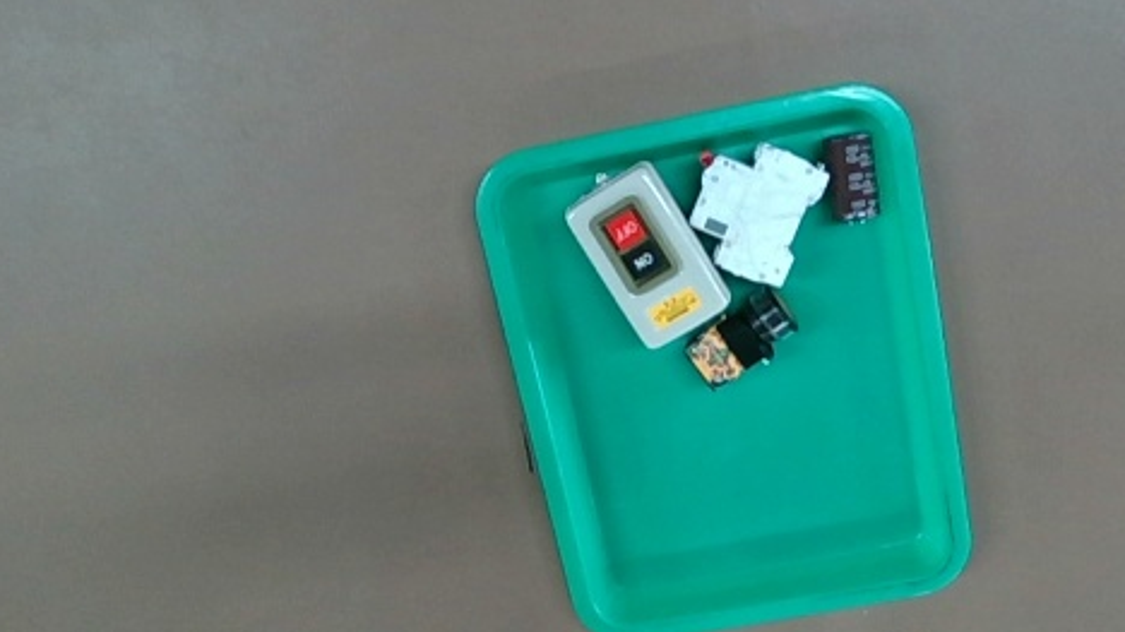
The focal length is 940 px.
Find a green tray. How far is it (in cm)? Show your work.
Pixel: (789, 493)
Edges: (683, 119), (783, 619)
Size in pixels = sqrt((783 - 683)^2 + (619 - 119)^2) = 510 px
Real size: about 33.0 cm
Depth = focal length * real size / size in pixels = 940 * 33.0 / 510 = 60.8 cm
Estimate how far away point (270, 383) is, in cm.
61.8
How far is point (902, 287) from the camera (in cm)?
58.0
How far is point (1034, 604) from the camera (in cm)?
64.2
